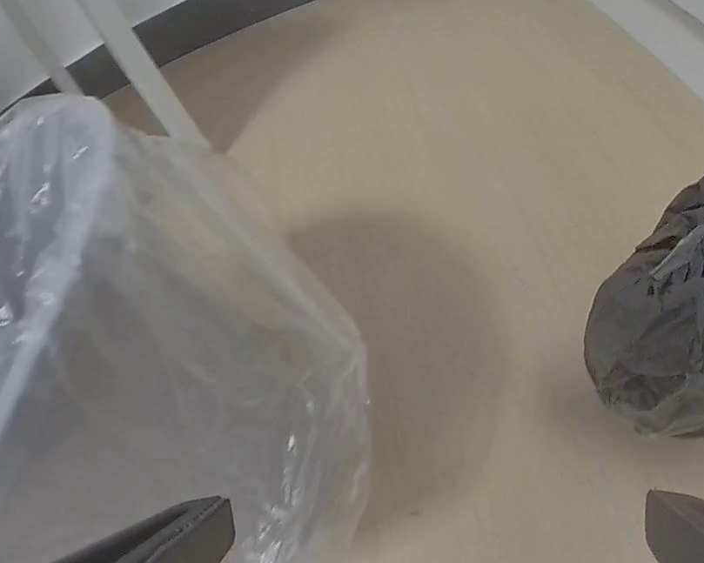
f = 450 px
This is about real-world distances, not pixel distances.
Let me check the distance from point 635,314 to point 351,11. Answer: Approx. 71.5 cm.
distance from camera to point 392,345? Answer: Approx. 34.2 cm.
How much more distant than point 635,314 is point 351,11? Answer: Approx. 53.7 cm.
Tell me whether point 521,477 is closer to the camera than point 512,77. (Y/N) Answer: Y.
